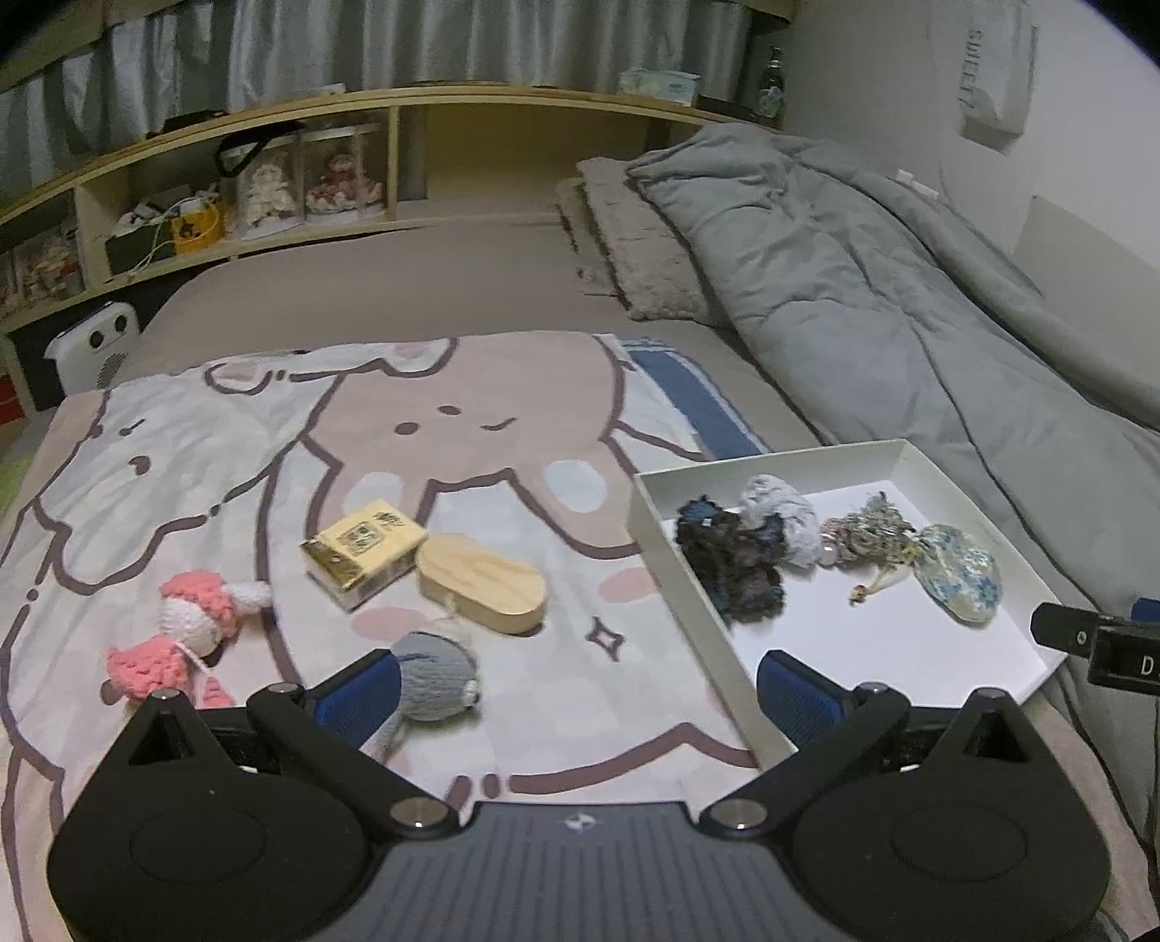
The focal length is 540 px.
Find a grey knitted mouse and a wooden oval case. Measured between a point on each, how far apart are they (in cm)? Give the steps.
Grey knitted mouse: at (439, 674), depth: about 26.4 cm
Wooden oval case: at (483, 591), depth: about 33.3 cm
Offset across the image: about 3.7 cm
Depth offset = 33.3 - 26.4 = 6.9 cm
Straight-line distance = sqrt(offset across the image^2 + depth offset^2) = sqrt(3.7^2 + 6.9^2) = 7.8 cm
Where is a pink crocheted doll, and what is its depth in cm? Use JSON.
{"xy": [193, 624], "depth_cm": 25.8}
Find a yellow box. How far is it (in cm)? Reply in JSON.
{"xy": [363, 551], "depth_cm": 33.3}
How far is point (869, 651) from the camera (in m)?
0.338
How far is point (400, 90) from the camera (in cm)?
71.2
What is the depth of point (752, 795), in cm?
6.3
